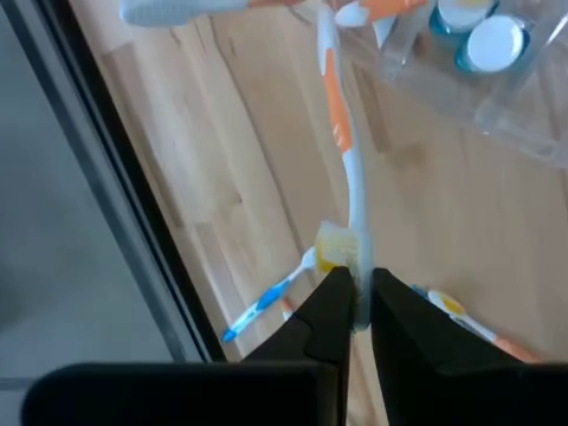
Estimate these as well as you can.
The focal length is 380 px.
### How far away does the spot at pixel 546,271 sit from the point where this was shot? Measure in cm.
26.4 cm

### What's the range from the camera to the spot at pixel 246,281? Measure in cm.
38.6 cm

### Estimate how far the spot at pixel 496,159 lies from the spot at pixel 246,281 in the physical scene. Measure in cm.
25.0 cm

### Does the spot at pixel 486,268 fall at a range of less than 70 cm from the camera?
yes

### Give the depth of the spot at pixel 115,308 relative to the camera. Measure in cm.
192.0 cm

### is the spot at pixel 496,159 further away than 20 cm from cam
yes

